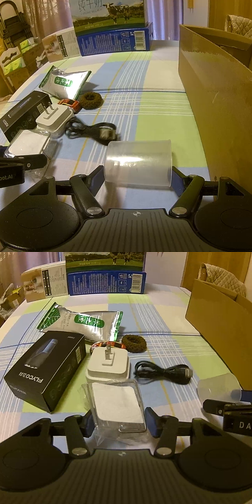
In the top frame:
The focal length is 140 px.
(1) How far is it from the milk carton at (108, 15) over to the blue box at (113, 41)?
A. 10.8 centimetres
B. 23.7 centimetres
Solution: A. 10.8 centimetres
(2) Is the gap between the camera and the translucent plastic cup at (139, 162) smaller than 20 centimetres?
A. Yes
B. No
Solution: A. Yes
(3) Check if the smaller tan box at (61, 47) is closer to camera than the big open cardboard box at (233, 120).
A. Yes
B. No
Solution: B. No
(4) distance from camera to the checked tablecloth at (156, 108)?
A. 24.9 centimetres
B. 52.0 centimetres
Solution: A. 24.9 centimetres
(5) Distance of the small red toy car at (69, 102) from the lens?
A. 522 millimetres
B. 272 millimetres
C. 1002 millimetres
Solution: B. 272 millimetres
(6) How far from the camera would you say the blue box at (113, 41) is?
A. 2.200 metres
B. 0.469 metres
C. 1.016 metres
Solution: B. 0.469 metres
